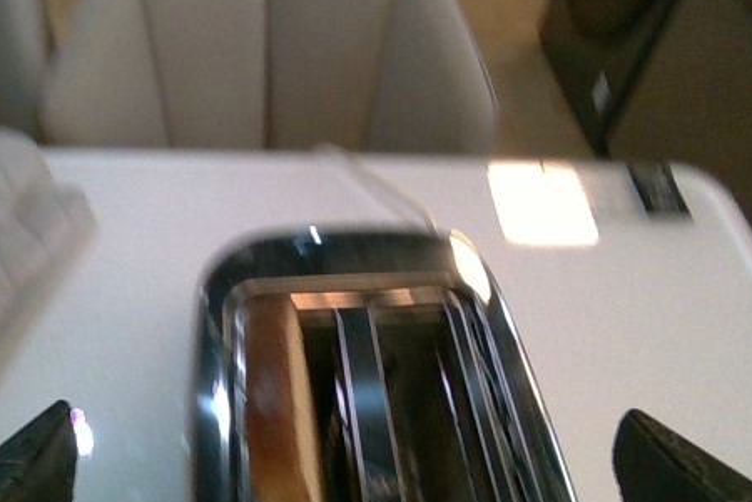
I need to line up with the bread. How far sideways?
1.0 centimeters to the left.
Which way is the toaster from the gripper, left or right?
Left.
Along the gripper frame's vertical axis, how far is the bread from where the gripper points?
10.0 centimeters down.
